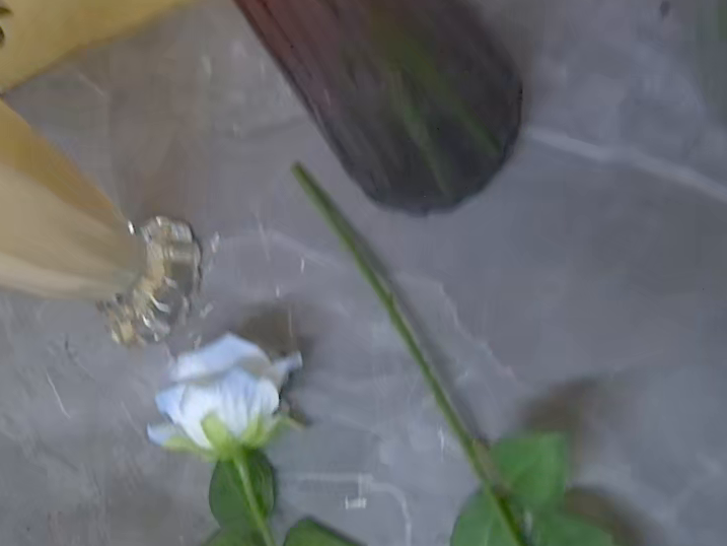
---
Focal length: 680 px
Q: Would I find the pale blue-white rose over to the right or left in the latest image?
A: left
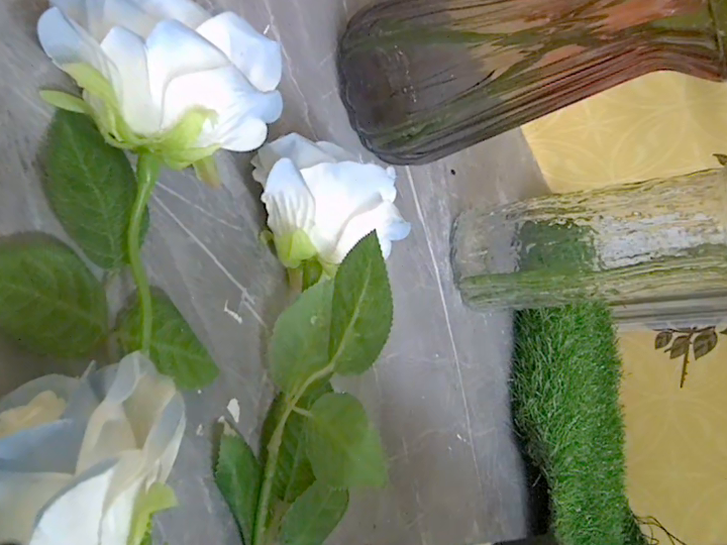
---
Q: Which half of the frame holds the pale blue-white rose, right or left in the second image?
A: left
